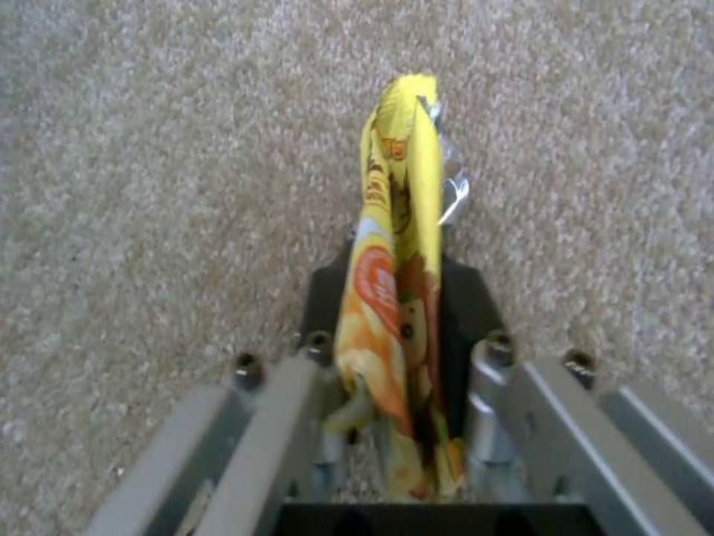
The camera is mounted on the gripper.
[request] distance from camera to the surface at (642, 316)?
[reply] Roughly 4.8 inches
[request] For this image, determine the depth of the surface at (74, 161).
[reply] Roughly 6.1 inches
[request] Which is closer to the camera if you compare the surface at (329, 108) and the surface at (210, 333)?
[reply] The surface at (210, 333)
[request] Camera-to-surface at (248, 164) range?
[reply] Roughly 5.9 inches
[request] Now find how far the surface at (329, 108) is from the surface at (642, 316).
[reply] Roughly 5.1 inches
